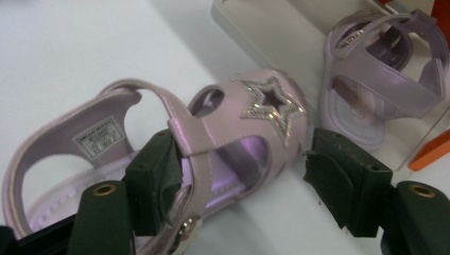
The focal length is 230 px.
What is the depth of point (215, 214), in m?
0.141
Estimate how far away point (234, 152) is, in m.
0.135
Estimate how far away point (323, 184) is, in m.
0.089
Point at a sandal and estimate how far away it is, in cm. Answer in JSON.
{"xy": [386, 100], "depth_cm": 14.1}
